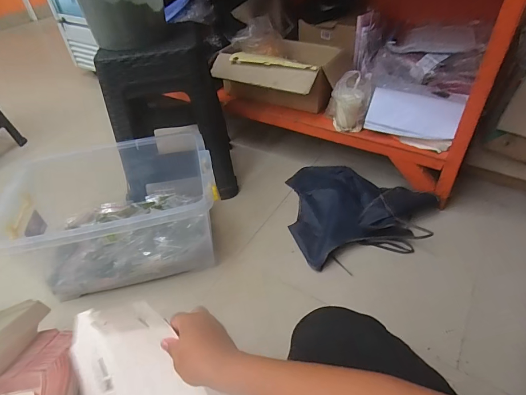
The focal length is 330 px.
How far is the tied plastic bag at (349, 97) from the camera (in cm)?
108.1
